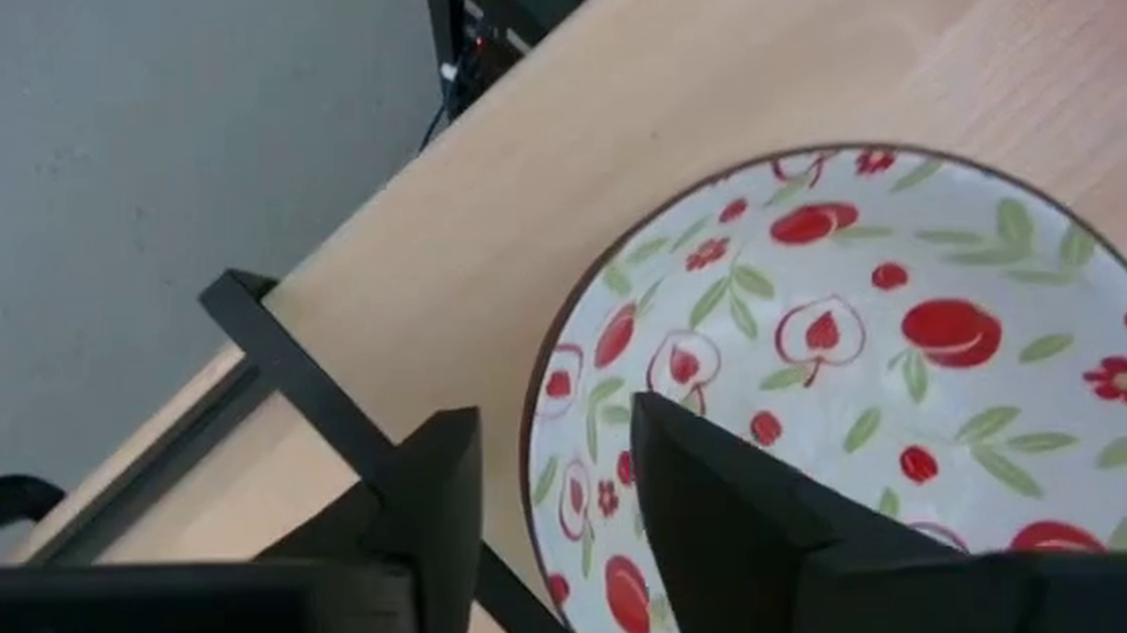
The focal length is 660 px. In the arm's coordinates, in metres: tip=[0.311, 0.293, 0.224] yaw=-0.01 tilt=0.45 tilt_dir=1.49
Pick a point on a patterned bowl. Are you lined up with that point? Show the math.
Patterned bowl: at (858, 298)
Spot straight below the gripper: (531, 406)
Error right in the image ≈ 0.078 m
Error up in the image ≈ 0.025 m
Image right, in the arm's axes = (cos(yaw), sin(yaw)) = (cos(-0.01), sin(-0.01)) = (1.000, -0.010)
Image up, in the arm's axes = (-sin(yaw), cos(yaw)) = (0.010, 1.000)
Move = error right · image right + error up · image up = 0.078 · (1.000, -0.010) + 0.025 · (0.010, 1.000) = (0.078, 0.024) m
New position = tip + move = (0.311, 0.293) + (0.078, 0.024) = (0.389, 0.317) m
Distance to move = √(0.078² + 0.024²) = 0.082 m
Lined up (within 0.02 m)? 0.082 ≥ 0.02, so no
